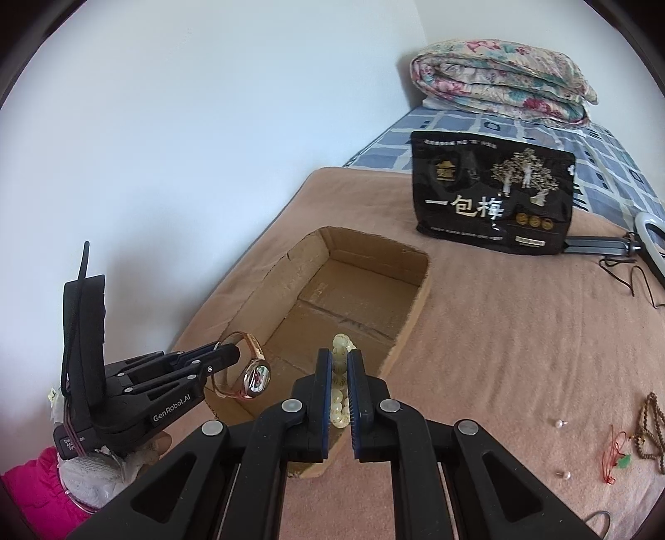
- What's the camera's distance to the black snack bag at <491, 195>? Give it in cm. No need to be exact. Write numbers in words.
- twenty-seven centimetres
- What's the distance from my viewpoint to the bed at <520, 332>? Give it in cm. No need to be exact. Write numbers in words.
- twenty-three centimetres
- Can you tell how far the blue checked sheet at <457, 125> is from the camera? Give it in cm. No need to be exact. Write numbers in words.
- sixty-three centimetres
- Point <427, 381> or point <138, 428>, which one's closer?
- point <138, 428>
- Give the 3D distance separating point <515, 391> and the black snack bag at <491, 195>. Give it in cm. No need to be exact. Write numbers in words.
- twenty-four centimetres
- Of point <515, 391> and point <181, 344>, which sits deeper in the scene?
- point <181, 344>
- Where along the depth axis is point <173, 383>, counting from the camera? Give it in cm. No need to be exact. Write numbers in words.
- fourteen centimetres
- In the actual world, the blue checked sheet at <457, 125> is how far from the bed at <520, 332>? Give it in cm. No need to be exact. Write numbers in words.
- seventy-three centimetres
